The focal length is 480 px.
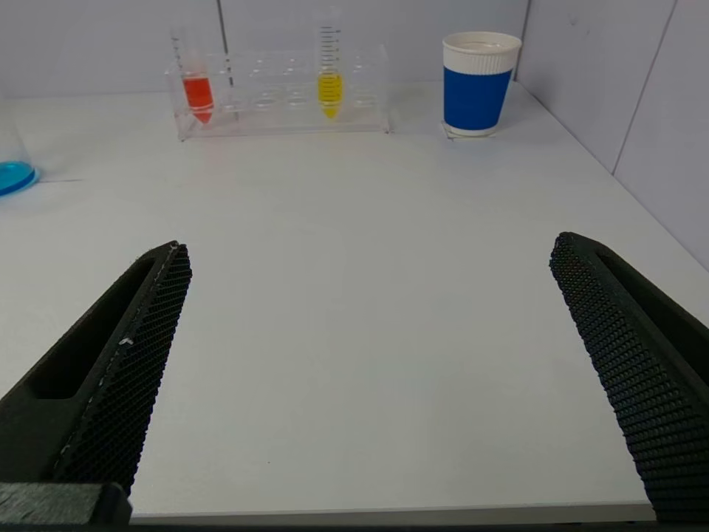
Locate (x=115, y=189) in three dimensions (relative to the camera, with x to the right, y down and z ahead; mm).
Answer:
(-225, -72, 443)

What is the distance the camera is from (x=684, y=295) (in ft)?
1.061

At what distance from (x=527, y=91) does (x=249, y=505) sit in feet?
2.000

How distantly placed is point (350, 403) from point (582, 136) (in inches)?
15.94

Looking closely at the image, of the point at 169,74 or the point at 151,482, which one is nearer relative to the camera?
the point at 151,482

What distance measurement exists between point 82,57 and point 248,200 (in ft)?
1.378

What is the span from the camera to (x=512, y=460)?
22.8 cm

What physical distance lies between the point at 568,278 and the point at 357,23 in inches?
23.90

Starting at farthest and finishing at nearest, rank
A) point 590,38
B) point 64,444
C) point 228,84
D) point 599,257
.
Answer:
1. point 228,84
2. point 590,38
3. point 599,257
4. point 64,444

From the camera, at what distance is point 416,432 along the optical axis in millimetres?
240

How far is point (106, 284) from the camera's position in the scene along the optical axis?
334 mm

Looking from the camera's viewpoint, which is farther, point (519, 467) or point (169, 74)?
point (169, 74)

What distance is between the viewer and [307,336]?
0.293 m

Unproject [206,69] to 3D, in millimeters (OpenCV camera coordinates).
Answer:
(-181, -239, 579)

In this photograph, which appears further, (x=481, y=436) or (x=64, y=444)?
(x=481, y=436)

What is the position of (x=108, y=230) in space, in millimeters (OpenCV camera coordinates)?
(-203, -30, 388)

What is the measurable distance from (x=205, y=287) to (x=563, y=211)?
29.2 cm

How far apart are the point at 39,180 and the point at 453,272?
0.408 meters

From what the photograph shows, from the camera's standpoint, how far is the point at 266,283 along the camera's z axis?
1.093ft

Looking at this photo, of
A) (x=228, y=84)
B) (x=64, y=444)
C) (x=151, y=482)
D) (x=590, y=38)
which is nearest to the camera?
(x=64, y=444)

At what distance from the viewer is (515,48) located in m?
0.468

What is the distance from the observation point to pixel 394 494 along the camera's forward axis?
214 mm

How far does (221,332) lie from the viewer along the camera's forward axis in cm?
29.5
